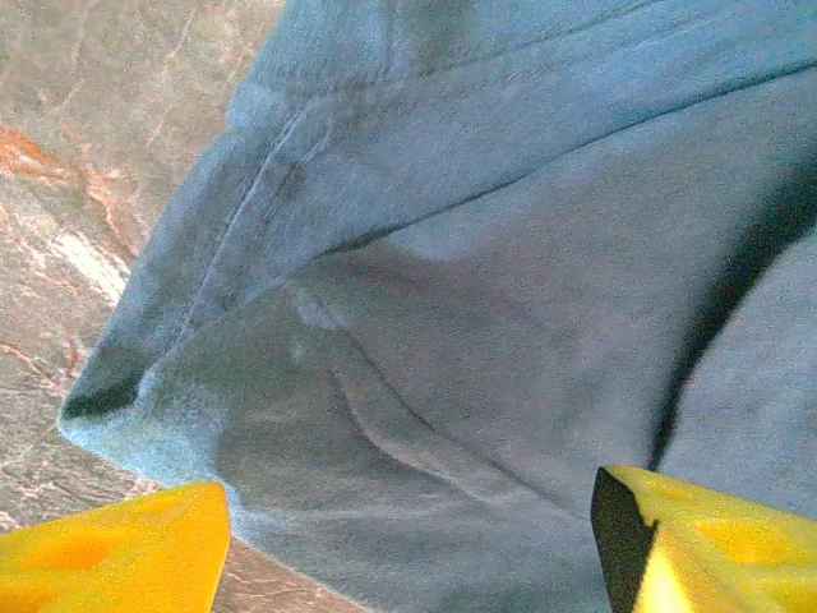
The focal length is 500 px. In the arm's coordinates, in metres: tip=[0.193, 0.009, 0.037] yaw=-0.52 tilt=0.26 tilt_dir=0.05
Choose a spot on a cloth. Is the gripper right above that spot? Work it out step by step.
Cloth: at (487, 252)
Spot straight below the gripper: (385, 425)
Offset right in the picture ~ 0.024 m
Offset up in the picture ~ 0.040 m
Picture right, in the arm's axes = (cos(yaw), sin(yaw)) = (cos(-0.52), sin(-0.52)) = (0.868, -0.497)
Picture up, in the arm's axes = (-sin(yaw), cos(yaw)) = (0.497, 0.868)
Move = offset right * picture right + offset up * picture up = 0.024 * (0.868, -0.497) + 0.040 * (0.497, 0.868) = (0.041, 0.023) m
New position = tip + move = (0.193, 0.009) + (0.041, 0.023) = (0.234, 0.032) m
Length of the move = sqrt(0.041**2 + 0.023**2) = 0.047 m
Lined up (within 0.02 m)? 0.047 >= 0.02, so no
